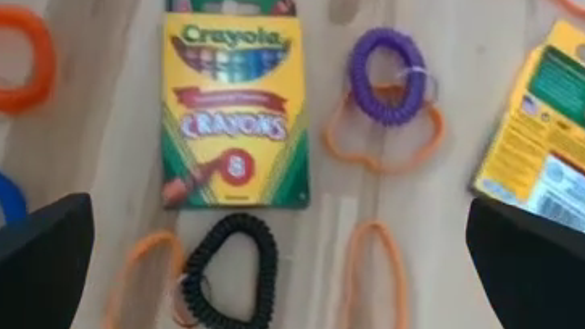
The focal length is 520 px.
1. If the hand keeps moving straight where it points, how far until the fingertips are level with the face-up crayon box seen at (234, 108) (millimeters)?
155 mm
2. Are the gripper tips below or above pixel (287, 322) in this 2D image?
above
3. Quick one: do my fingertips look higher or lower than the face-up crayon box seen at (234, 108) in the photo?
lower
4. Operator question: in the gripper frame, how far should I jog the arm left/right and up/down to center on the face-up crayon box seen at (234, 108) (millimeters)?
left: 11 mm, down: 20 mm
